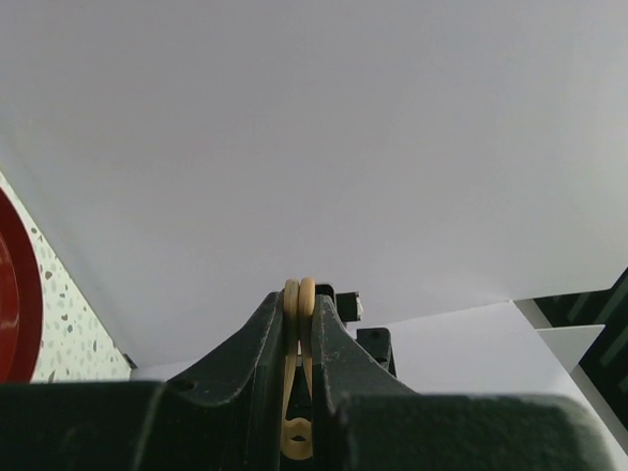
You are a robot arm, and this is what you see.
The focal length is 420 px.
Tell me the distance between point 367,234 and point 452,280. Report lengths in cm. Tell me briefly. Looks like 28.4 centimetres.
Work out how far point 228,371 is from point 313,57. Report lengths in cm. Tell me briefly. Around 53.3 centimetres, point to point.
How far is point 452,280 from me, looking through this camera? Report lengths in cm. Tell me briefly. The camera is 94.5 centimetres from point 452,280.
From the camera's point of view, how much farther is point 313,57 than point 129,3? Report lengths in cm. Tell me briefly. Depth difference is 7.8 centimetres.
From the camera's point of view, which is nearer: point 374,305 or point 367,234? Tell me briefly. It looks like point 367,234 is nearer.
